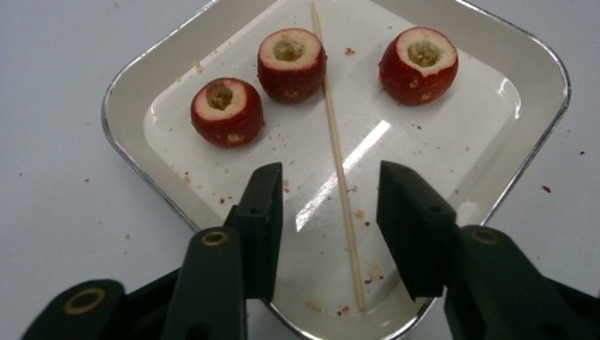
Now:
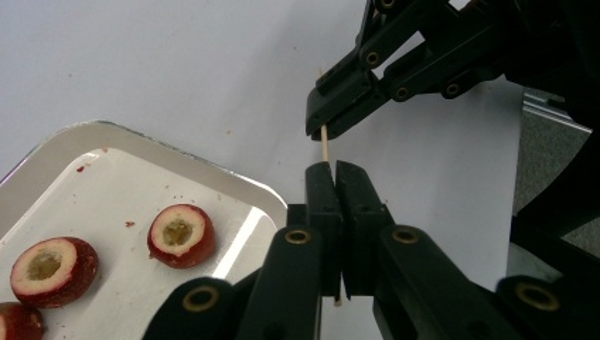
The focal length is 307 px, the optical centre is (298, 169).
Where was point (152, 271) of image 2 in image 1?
[369, 101]
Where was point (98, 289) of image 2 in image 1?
[317, 103]
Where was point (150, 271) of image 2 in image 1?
[367, 100]
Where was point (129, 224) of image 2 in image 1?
[349, 51]
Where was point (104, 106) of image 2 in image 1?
out of view
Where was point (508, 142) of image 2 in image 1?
out of view
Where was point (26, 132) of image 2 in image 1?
out of view
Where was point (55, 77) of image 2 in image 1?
out of view
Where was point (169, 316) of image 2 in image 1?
on the gripper
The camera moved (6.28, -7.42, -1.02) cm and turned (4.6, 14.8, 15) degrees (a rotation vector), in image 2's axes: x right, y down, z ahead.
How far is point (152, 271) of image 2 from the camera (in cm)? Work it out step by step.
In image 1: (369, 101)
Lens distortion: small
Without the rotation = (369, 101) rotated by (-4.6, -14.8, -15) degrees = (273, 122)
Shift in y = 122 - 271 = -149 px
Pixels from centre = 122 - 169 = -47 px
Depth = (focal length * move down - pixels from centre * move ahead) / shift = (307 * (-7.42) - (-47) * (-1.02)) / (-149) = (-2277.94 - 47.94) / (-149) = -2325.88 / (-149) = 15.6 cm
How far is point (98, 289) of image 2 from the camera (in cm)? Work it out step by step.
In image 1: (317, 103)
Lens distortion: small
Without the rotation = (317, 103) rotated by (-4.6, -14.8, -15) degrees = (223, 135)
Shift in y = 135 - 289 = -154 px
Pixels from centre = 135 - 169 = -34 px
Depth = (focal length * move down - pixels from centre * move ahead) / shift = (307 * (-7.42) - (-34) * (-1.02)) / (-154) = (-2277.94 - 34.68) / (-154) = -2312.62 / (-154) = 15.0 cm
